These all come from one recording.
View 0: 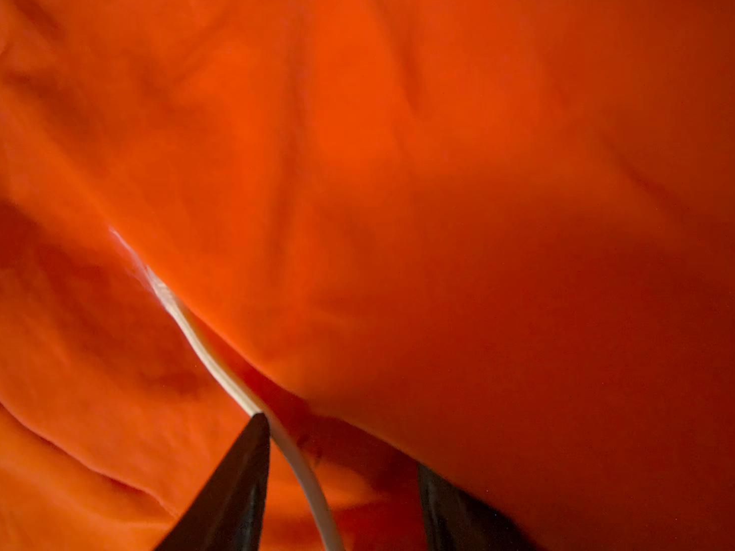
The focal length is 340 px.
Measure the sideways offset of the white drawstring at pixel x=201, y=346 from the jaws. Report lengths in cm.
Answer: left: 4.6
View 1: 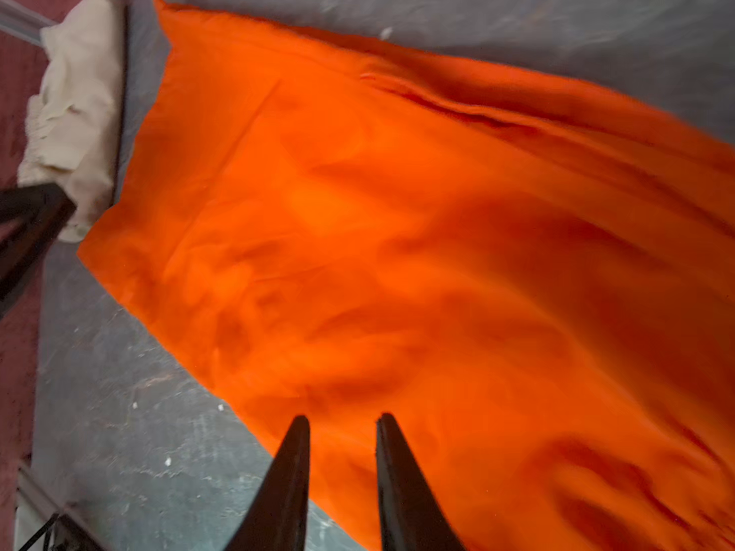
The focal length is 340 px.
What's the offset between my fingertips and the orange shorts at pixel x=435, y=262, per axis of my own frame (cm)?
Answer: right: 5.2, up: 0.2, forward: 8.7
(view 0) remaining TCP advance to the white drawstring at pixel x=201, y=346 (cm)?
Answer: 2.9
